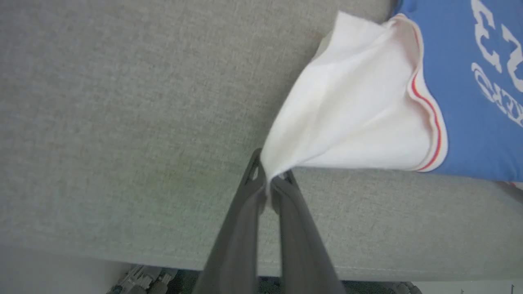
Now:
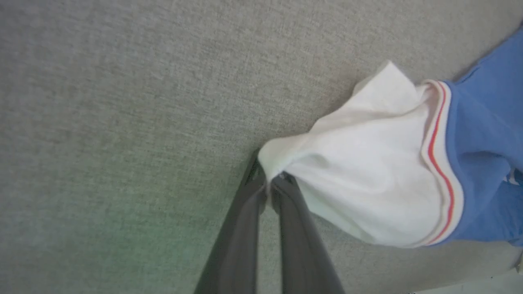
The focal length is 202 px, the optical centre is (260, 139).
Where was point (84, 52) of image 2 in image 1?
[173, 37]
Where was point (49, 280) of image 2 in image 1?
[124, 209]
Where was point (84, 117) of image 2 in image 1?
[170, 82]
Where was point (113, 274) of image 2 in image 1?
[174, 208]
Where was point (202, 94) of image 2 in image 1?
[250, 72]
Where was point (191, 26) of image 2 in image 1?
[244, 25]
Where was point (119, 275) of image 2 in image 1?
[179, 209]
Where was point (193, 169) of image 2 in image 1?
[241, 127]
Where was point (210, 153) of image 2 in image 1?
[253, 116]
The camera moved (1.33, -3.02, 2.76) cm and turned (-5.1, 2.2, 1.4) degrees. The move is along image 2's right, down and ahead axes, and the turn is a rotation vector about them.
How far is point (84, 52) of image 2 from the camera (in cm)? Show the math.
Match in image 1: (173, 37)
Lens distortion: too large to triangulate
Estimated depth ≈ 7.2 cm
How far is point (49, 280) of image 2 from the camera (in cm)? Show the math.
Match in image 1: (124, 209)
Lens distortion: too large to triangulate
Estimated depth ≈ 7.8 cm
